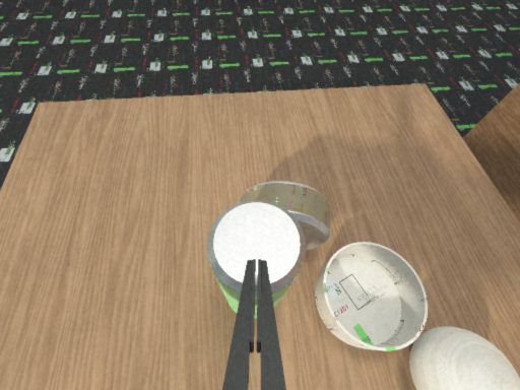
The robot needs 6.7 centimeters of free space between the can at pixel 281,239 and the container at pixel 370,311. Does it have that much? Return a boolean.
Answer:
False
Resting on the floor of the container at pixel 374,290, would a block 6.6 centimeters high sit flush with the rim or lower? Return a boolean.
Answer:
False
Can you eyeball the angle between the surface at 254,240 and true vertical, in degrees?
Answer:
90
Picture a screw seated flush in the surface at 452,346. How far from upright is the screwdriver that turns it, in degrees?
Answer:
49
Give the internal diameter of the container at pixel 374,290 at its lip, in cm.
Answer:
8.2
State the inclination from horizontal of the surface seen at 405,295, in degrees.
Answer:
87
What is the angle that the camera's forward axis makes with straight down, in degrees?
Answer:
30
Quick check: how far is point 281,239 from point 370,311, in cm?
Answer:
16.4
